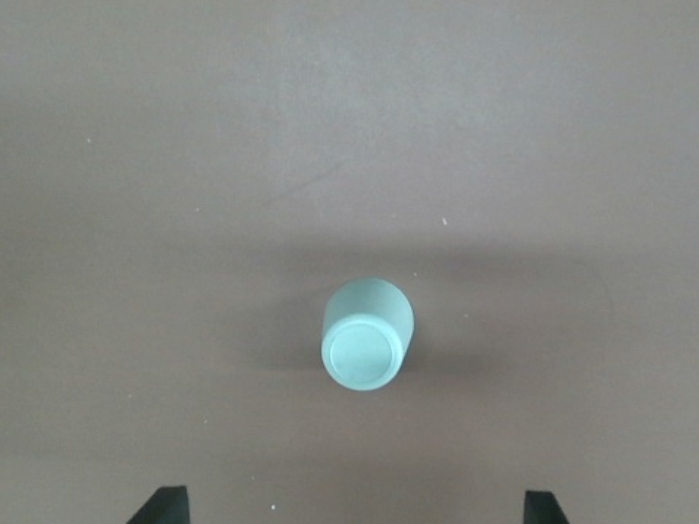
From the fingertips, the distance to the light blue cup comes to 9.2 inches.
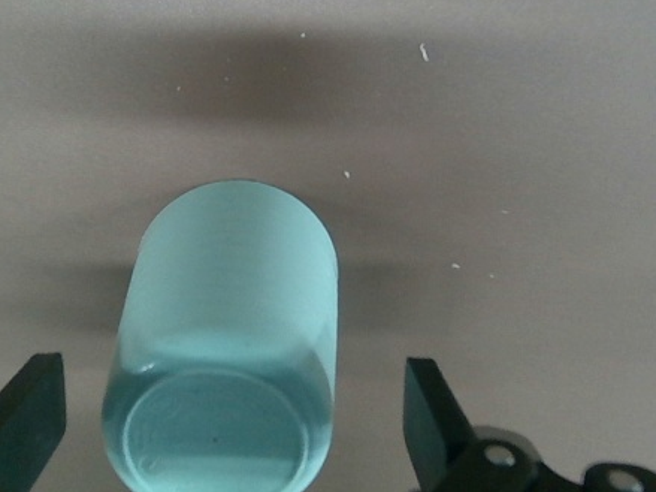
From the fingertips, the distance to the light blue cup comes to 1.4 inches.
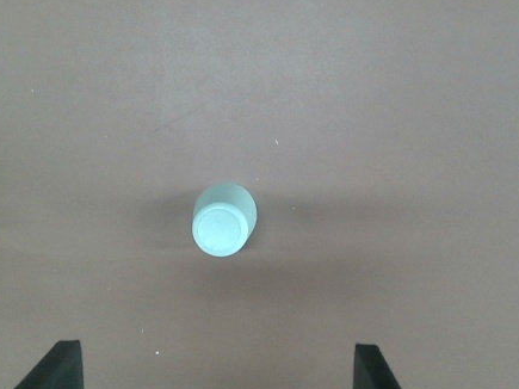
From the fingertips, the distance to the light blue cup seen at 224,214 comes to 11.7 inches.
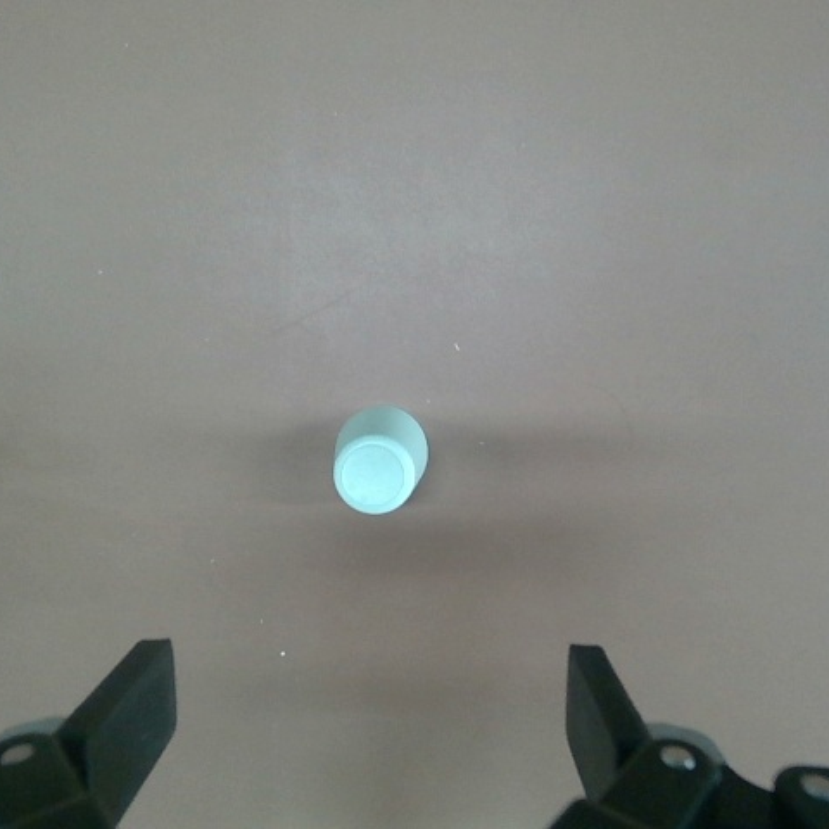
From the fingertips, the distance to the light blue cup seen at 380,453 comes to 11.6 inches.
